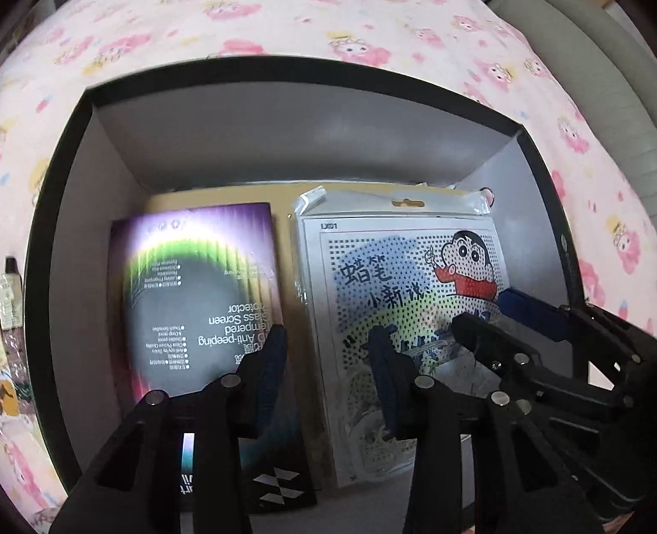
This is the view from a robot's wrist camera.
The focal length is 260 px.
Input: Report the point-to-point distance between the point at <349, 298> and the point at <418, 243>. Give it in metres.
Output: Around 0.065 m
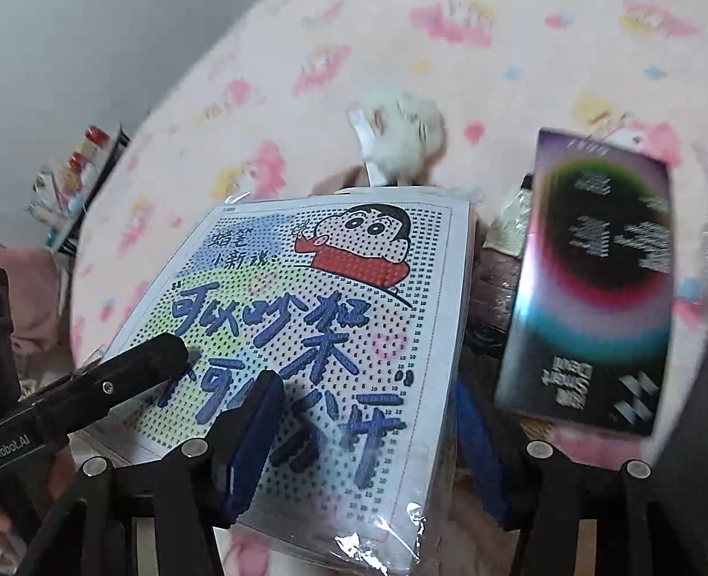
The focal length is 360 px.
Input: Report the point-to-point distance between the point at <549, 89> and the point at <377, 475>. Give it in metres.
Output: Around 0.262 m
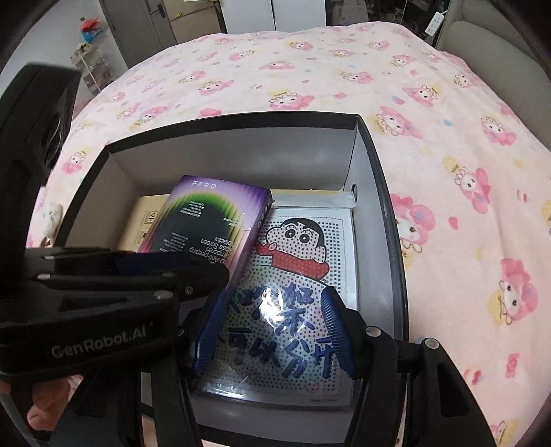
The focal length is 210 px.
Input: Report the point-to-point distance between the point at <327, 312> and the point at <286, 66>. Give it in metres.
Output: Around 0.564 m
